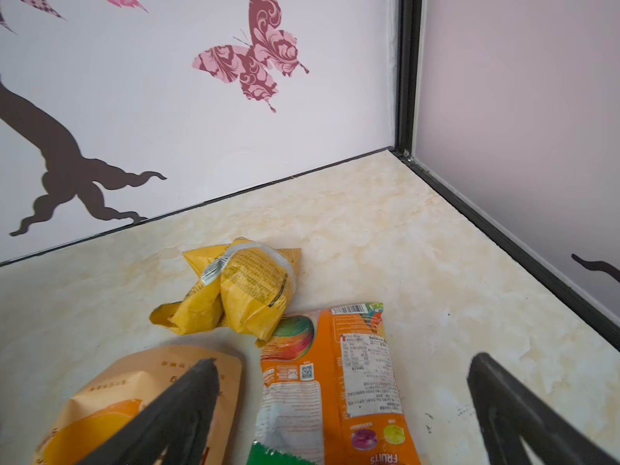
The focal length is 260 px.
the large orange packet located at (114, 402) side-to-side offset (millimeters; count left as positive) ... 160
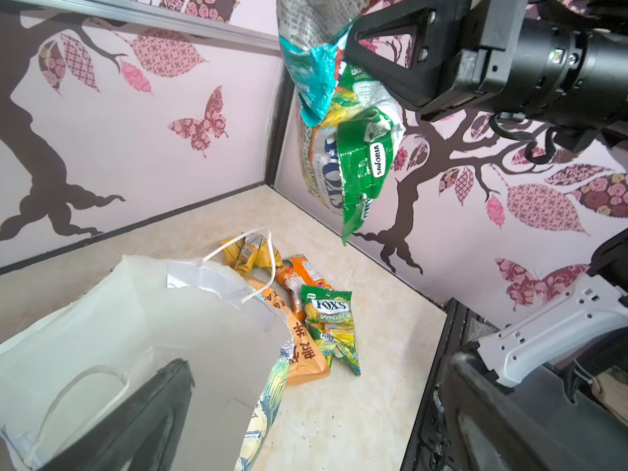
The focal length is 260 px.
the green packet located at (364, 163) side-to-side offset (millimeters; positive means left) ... -36
